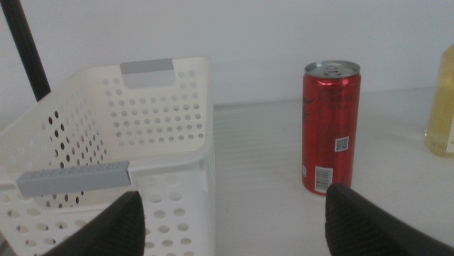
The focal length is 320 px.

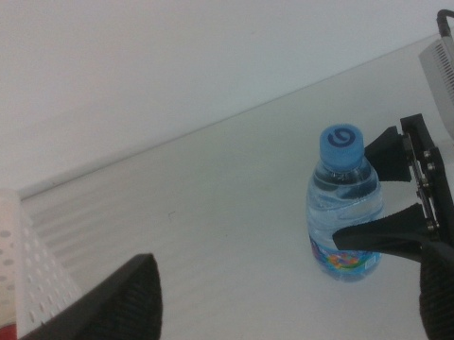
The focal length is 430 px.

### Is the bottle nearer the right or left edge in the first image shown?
Right.

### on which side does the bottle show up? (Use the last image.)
Right.

